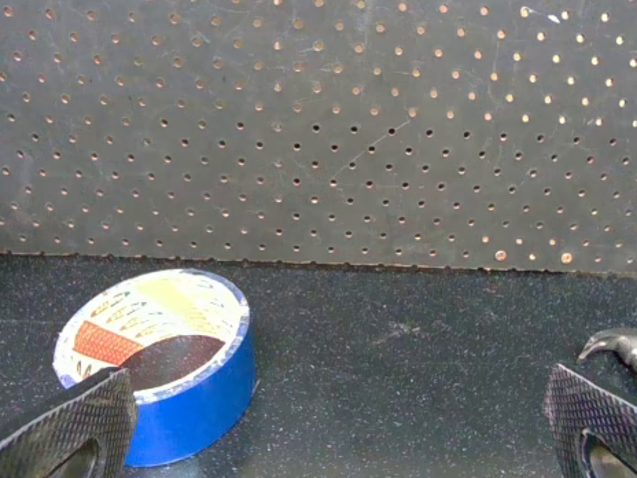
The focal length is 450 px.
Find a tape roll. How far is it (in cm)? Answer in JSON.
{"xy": [165, 327], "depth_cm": 27.1}
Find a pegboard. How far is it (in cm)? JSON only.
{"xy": [433, 125], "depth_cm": 30.1}
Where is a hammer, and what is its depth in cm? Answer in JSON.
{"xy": [632, 342], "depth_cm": 27.2}
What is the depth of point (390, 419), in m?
0.241
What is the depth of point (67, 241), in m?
0.338
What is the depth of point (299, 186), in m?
0.320
